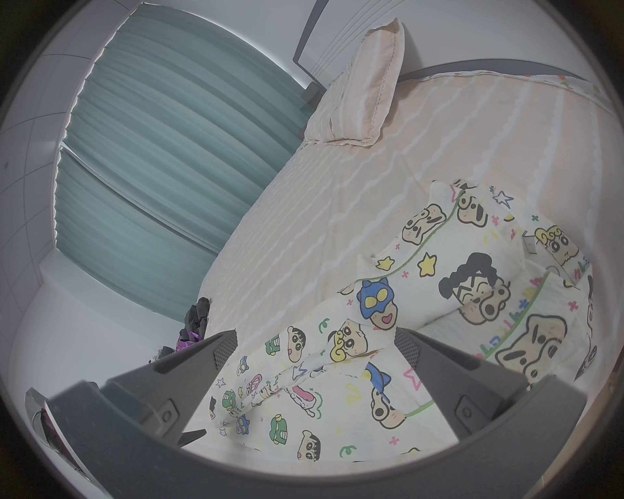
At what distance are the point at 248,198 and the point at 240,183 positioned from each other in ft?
0.493

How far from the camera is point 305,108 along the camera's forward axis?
1.214m

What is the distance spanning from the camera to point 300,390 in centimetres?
16.7

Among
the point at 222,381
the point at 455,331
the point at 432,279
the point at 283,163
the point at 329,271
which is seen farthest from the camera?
the point at 283,163

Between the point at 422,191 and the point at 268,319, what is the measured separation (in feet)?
1.127

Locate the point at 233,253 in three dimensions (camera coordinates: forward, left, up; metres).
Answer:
(0.904, 0.446, -0.020)

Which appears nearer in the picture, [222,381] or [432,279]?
[432,279]

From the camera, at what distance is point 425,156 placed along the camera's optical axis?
0.213 m

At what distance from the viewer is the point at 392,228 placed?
208 millimetres

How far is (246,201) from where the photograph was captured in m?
1.486

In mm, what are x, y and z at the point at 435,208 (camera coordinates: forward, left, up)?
(146, -127, 43)

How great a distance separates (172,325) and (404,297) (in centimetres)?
299.0

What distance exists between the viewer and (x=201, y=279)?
1.796 m

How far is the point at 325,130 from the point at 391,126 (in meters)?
0.307

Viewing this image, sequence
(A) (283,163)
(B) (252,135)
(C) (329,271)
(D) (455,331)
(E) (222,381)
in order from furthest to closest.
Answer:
(A) (283,163) → (B) (252,135) → (E) (222,381) → (C) (329,271) → (D) (455,331)

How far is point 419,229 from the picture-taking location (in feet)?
0.506

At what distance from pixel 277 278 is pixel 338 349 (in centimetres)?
24.8

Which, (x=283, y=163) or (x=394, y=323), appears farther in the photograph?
(x=283, y=163)

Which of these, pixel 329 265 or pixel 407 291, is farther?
pixel 329 265

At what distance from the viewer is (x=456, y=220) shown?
4.65 inches

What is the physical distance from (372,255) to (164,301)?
268.7cm

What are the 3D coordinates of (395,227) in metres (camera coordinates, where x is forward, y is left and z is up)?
(0.205, -0.110, 0.030)

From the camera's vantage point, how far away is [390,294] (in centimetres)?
14.5
